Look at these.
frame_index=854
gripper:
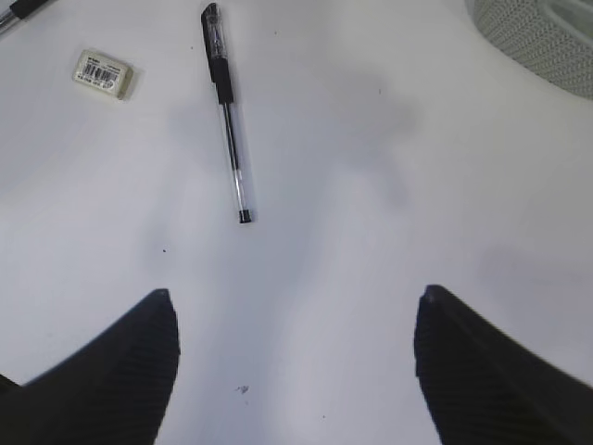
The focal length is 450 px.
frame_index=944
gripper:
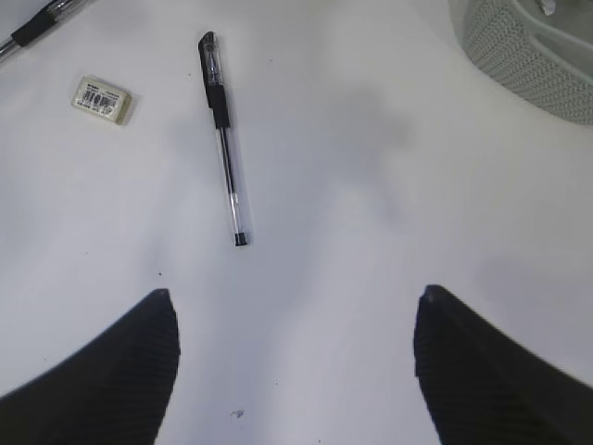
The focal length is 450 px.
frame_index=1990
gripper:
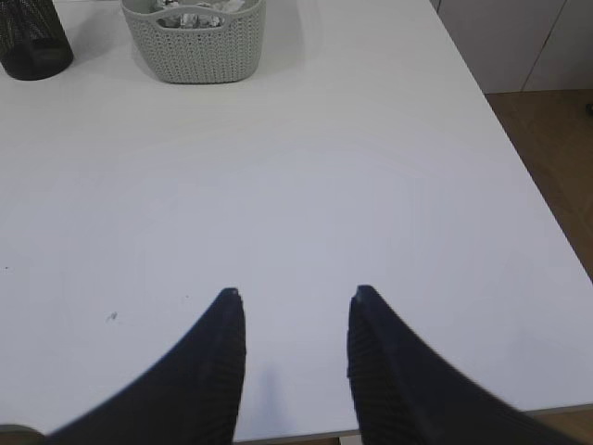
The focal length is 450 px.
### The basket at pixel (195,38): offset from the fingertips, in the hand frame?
left: 0.095 m, up: 0.035 m, forward: 0.412 m

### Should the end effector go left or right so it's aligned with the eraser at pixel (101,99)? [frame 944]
left

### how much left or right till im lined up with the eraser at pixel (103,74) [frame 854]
left: 0.124 m

